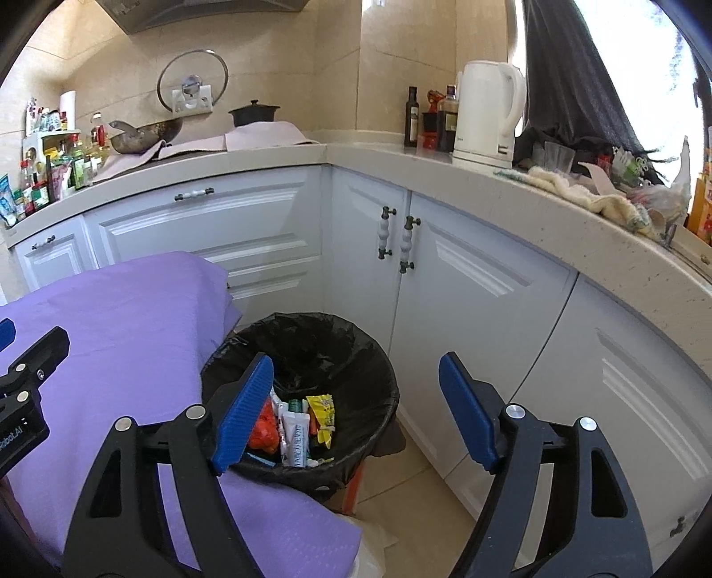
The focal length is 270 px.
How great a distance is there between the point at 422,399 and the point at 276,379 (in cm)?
35.7

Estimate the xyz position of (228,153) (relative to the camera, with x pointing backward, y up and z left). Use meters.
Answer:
(-0.620, 0.359, 0.345)

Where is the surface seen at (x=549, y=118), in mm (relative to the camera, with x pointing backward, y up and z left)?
(-592, 540, -616)

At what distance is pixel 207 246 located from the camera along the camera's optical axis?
0.740 meters

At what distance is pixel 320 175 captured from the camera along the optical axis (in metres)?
0.786

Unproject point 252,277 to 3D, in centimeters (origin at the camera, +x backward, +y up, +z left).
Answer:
(-86.3, 3.2, 34.7)

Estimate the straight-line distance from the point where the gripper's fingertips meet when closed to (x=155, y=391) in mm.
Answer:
222

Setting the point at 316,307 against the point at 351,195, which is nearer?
the point at 351,195

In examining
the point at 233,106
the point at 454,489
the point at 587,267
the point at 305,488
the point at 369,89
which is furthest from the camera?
the point at 233,106

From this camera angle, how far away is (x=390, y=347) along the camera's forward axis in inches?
27.46

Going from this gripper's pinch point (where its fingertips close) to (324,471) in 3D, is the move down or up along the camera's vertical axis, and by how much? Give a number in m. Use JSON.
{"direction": "down", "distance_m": 0.147}

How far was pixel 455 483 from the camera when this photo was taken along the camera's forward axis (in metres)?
0.535

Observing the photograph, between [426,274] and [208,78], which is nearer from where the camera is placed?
[426,274]

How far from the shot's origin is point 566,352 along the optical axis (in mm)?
264

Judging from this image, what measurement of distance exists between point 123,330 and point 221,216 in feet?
1.724

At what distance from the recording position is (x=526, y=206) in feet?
0.844

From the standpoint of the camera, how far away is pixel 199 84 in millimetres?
750

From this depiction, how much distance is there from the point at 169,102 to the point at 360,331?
123.2cm

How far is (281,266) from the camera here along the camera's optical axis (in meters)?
0.892

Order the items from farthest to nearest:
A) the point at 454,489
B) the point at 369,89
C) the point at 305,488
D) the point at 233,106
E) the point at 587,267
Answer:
1. the point at 233,106
2. the point at 369,89
3. the point at 454,489
4. the point at 305,488
5. the point at 587,267

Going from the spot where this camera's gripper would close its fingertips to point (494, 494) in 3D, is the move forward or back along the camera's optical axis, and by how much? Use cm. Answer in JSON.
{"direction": "back", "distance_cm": 8.4}

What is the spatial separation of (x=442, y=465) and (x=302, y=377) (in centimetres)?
45.8

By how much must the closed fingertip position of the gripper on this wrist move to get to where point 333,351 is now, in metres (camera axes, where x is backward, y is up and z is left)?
(-0.306, -0.069, 0.039)

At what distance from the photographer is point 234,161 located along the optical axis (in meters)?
0.639

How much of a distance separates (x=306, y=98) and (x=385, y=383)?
4.285 ft

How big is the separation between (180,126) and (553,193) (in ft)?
3.684

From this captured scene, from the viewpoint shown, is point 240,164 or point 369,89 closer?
point 240,164
